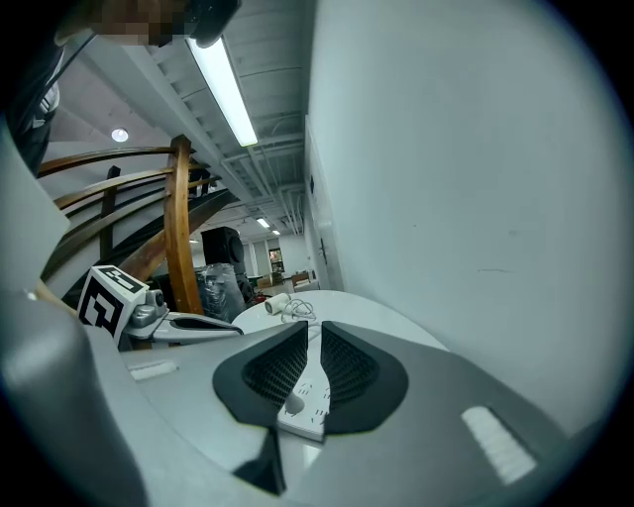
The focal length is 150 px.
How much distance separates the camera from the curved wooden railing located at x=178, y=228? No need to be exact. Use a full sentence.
From where the picture was taken, the curved wooden railing located at x=178, y=228 is about 0.9 m away.
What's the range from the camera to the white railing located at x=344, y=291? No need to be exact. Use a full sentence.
I can't tell, because I don't see any white railing.
